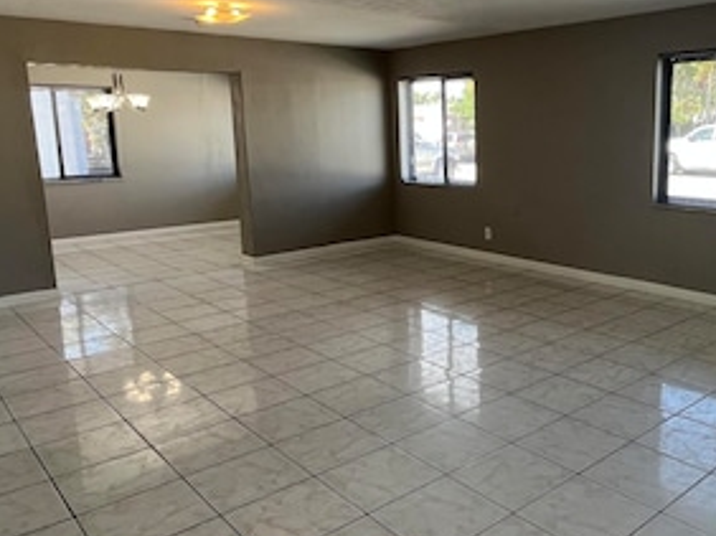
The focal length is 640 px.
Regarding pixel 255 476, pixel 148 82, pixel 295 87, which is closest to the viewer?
pixel 255 476

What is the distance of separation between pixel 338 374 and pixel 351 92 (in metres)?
4.41

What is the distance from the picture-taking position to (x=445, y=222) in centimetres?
728

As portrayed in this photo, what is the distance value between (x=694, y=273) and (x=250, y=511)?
12.6ft

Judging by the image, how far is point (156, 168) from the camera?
361 inches

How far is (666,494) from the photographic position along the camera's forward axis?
2.41 metres

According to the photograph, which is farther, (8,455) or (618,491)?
(8,455)

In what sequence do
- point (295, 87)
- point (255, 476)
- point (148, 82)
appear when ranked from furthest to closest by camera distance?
point (148, 82) > point (295, 87) > point (255, 476)

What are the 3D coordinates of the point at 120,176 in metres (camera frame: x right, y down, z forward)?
(-2.83, -1.19, 8.99)

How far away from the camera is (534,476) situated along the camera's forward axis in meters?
2.67

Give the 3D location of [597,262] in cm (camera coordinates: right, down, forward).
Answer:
(224, -5, 555)

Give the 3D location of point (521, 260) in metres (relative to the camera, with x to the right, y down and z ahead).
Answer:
(1.73, -0.09, 6.37)

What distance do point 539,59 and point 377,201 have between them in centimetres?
286

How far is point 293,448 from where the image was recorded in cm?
318

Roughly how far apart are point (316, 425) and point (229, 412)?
1.73 ft

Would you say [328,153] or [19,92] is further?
[328,153]

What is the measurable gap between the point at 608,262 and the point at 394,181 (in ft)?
10.5

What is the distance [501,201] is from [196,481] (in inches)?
174

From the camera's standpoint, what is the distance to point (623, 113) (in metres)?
5.07

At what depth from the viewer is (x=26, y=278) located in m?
6.23

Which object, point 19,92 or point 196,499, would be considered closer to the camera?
point 196,499

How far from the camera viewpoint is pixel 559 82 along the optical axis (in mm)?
5590

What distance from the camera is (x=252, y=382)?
13.4 feet
